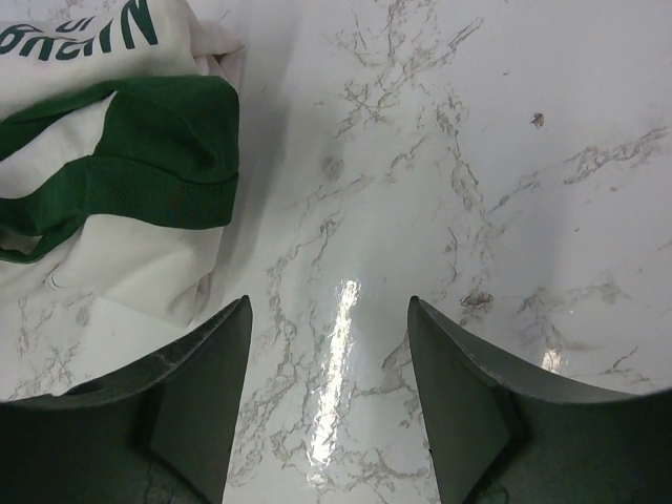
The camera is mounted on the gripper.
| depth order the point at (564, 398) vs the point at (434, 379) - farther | the point at (434, 379) |
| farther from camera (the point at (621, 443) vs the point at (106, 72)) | the point at (106, 72) |
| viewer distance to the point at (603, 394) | 69 mm |
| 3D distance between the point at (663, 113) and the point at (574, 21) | 55 mm |
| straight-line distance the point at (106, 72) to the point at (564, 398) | 213 mm |
